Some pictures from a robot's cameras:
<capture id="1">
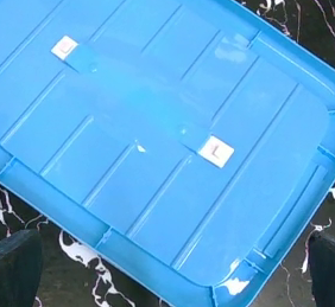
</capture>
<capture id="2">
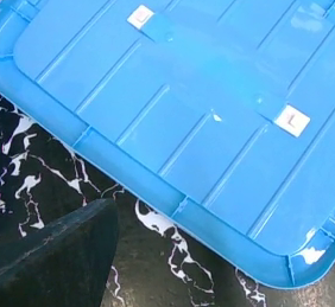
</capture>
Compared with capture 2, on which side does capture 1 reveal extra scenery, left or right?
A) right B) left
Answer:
A
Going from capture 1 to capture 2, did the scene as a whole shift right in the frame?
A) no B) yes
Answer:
B
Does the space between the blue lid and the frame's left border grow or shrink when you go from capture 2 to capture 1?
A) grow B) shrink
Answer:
B
